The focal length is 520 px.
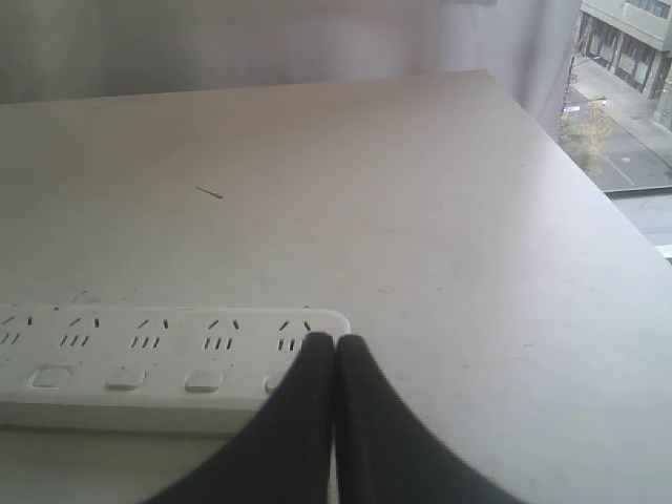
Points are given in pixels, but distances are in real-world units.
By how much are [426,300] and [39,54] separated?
57.9 cm

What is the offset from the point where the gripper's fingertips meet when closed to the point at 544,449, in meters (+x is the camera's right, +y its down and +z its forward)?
(0.091, 0.064, 0.107)

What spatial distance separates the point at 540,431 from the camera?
23.5 cm

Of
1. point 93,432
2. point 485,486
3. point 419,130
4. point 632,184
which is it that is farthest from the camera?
point 632,184

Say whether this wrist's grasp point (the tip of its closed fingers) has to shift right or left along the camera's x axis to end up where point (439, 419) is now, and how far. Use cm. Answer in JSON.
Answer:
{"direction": "right", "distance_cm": 4.9}

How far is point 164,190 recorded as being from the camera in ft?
1.452

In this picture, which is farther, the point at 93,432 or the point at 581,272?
the point at 581,272

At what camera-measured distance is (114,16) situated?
2.006 feet

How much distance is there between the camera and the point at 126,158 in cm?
49.3

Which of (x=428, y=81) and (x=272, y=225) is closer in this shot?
(x=272, y=225)

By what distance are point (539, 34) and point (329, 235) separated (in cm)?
46.0

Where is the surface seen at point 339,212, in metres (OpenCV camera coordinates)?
(0.003, -0.012, 0.393)

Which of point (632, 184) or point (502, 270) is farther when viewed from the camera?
point (632, 184)

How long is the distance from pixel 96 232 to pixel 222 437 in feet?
0.748

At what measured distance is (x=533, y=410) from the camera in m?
0.243

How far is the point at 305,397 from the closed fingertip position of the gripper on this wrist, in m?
0.034

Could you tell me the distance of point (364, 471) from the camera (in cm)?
6.6

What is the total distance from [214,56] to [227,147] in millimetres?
198

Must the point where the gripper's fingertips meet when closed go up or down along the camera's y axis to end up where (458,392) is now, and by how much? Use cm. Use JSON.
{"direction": "down", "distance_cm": 4.8}

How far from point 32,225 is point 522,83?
592 millimetres

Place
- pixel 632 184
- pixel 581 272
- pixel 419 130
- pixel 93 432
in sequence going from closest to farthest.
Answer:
1. pixel 93 432
2. pixel 581 272
3. pixel 419 130
4. pixel 632 184

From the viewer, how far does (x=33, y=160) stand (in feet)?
1.625

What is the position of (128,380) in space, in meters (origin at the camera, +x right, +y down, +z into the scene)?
(-0.088, 0.064, 0.221)

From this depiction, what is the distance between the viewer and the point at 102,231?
0.392 metres

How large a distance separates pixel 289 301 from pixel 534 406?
5.66 inches

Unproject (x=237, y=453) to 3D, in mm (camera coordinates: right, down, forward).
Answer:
(-13, 30, 70)

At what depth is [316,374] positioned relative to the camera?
0.095m
